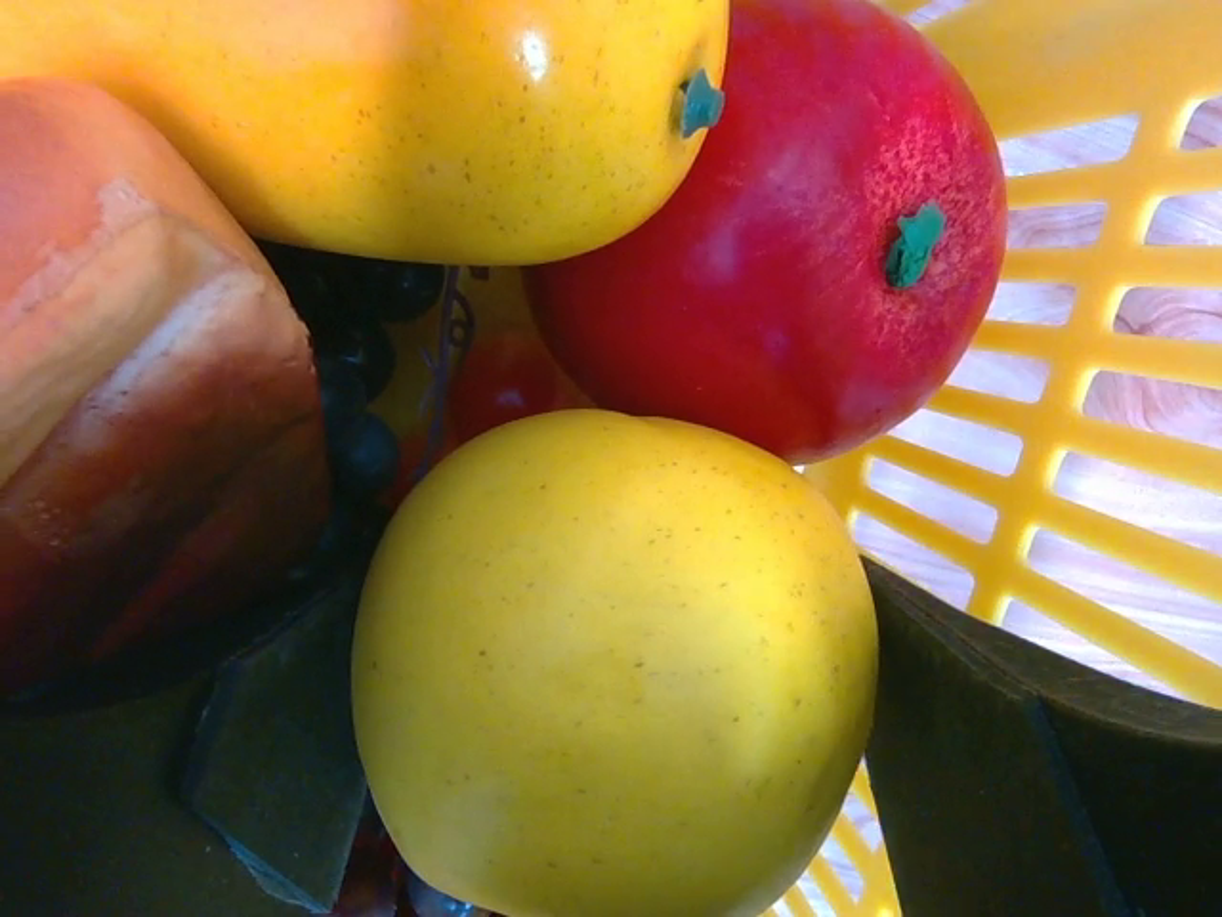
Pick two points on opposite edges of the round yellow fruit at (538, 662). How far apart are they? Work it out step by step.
Actual size ≈ 7.2 cm
Edge pixels: (352, 662), (877, 662)
Size in pixels = 877 - 352 = 525 px
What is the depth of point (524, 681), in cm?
8.4
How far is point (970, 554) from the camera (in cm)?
14.6
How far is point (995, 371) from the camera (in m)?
0.15
